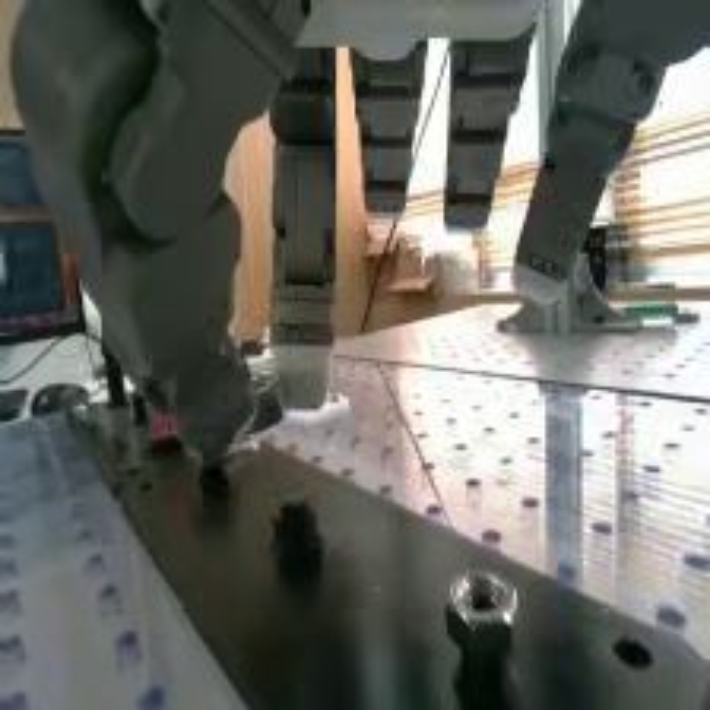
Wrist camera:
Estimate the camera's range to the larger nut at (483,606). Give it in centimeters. Close to 8.7 centimeters.
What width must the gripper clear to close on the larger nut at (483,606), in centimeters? Close to 1.2 centimeters.
